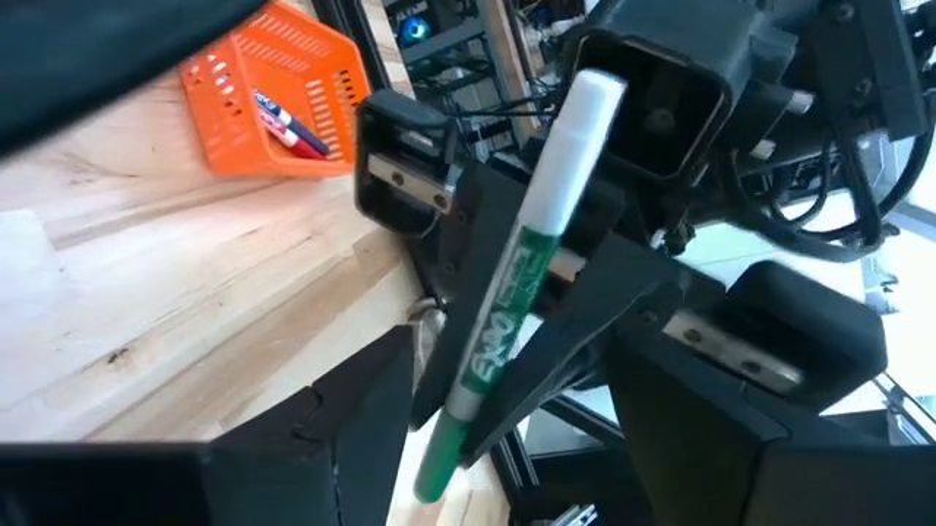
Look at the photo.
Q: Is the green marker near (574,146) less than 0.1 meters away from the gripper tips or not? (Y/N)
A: Y
